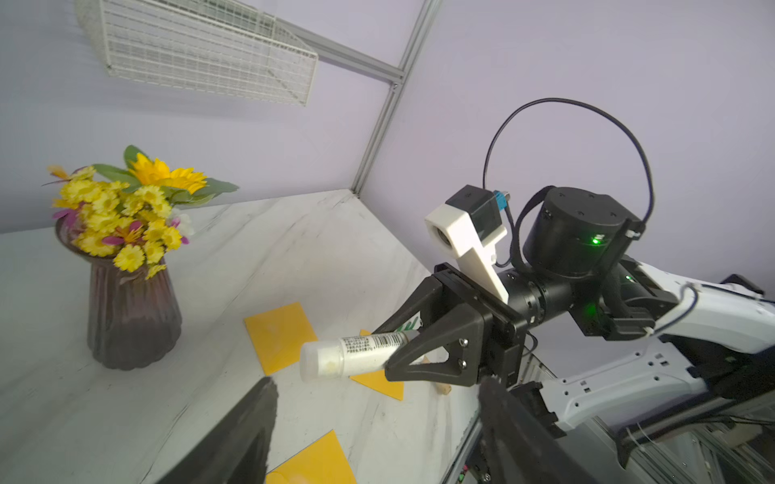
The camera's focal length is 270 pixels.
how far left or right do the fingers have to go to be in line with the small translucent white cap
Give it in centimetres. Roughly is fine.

4 cm left

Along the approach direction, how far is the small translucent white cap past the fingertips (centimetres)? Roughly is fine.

7 cm

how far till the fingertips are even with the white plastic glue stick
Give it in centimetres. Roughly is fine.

8 cm

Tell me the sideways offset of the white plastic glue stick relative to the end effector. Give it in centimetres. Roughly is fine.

2 cm left

